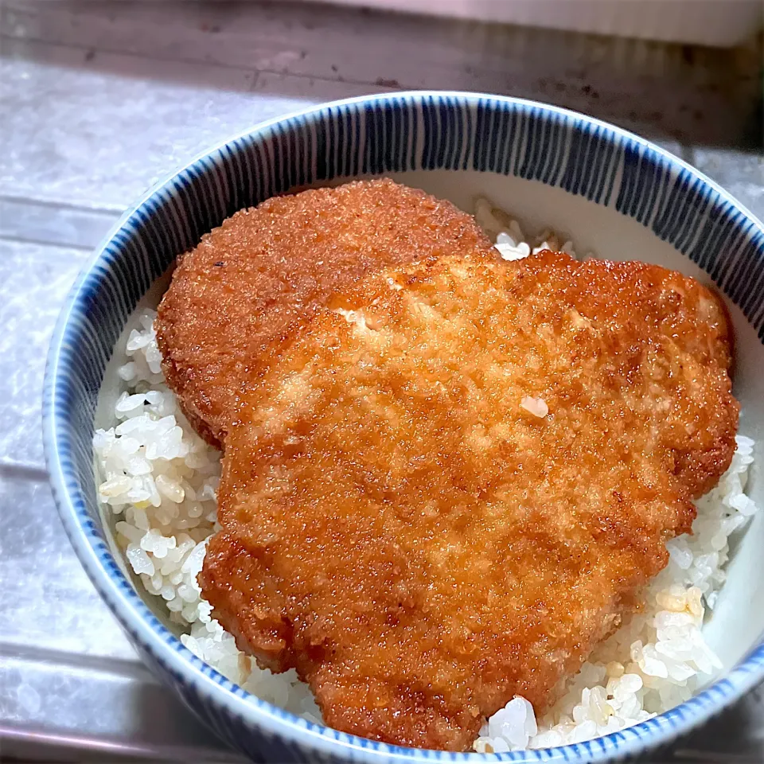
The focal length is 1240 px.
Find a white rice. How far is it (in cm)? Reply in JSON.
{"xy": [184, 520], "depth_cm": 25.9}
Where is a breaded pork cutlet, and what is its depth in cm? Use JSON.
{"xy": [466, 483], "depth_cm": 23.0}
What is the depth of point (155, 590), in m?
0.245
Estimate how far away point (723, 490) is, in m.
0.262
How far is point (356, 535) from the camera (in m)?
0.226
